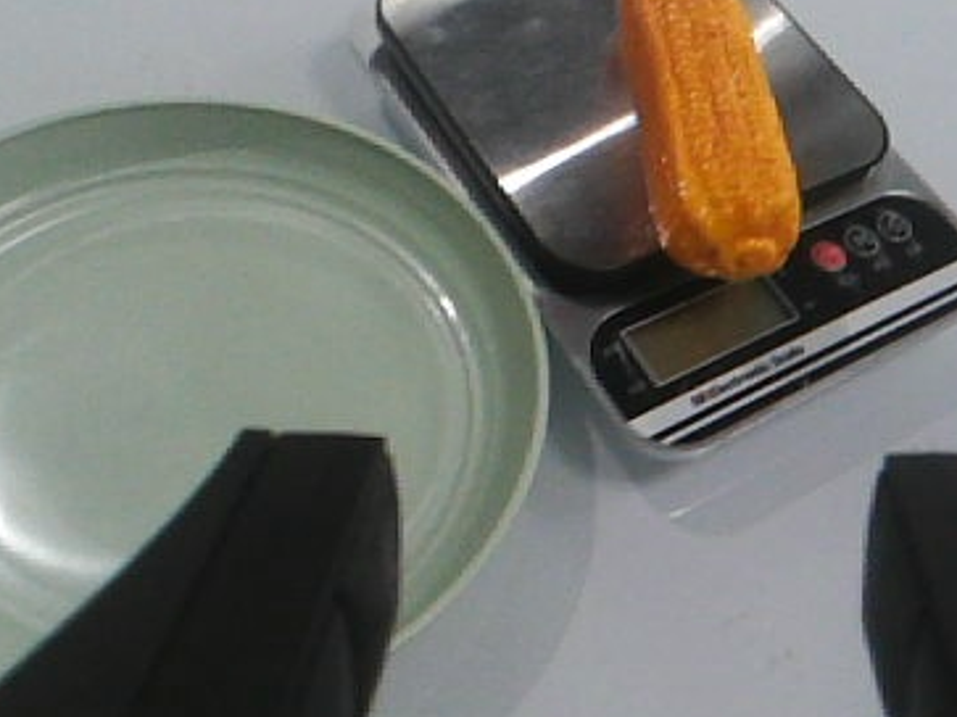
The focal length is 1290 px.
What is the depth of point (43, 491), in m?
0.340
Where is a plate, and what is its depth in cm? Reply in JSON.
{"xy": [54, 330], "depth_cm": 36.9}
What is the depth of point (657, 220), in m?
0.372
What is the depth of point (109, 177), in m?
0.399
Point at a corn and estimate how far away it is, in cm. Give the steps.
Pixel: (715, 146)
Endpoints: (638, 120), (773, 93)
Span in pixels = sqrt((773 - 638)**2 + (120 - 93)**2) = 138 px
Real span ~ 4.1 cm
Distance = focal length * real span / span in pixels = 1290 * 4.1 / 138 = 38.3 cm
